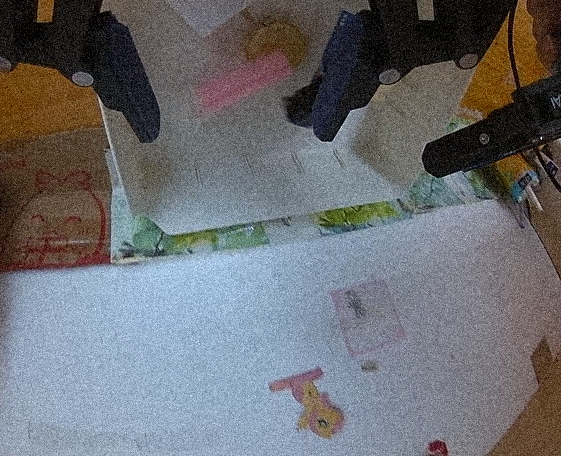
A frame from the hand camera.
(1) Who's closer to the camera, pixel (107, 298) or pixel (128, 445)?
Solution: pixel (128, 445)
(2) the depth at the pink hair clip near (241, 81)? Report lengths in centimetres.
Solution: approximately 21.6 cm
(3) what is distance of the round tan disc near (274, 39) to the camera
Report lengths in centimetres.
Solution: approximately 20.8 cm
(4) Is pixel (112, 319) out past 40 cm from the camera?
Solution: no
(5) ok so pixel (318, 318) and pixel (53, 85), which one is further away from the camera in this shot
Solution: pixel (318, 318)
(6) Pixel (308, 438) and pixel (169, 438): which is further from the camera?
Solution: pixel (308, 438)
